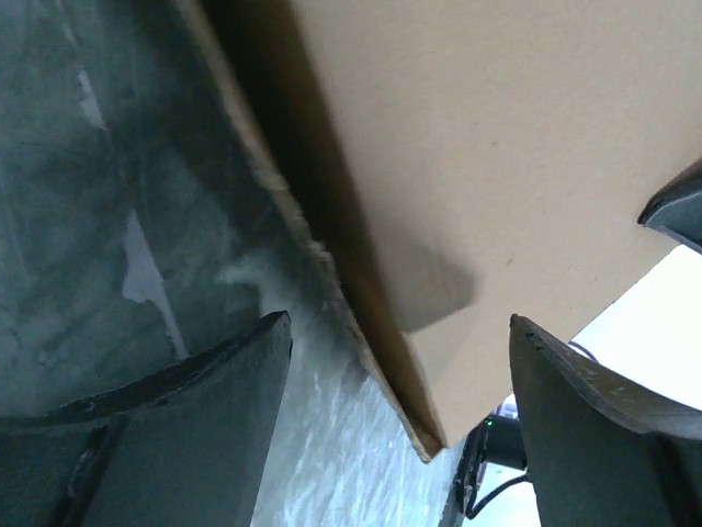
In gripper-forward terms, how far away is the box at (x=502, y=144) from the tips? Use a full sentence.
The fingertips would come level with the box at (x=502, y=144) after a forward move of 24mm.

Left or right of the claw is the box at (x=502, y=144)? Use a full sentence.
Relative to the gripper, the box at (x=502, y=144) is on the right.

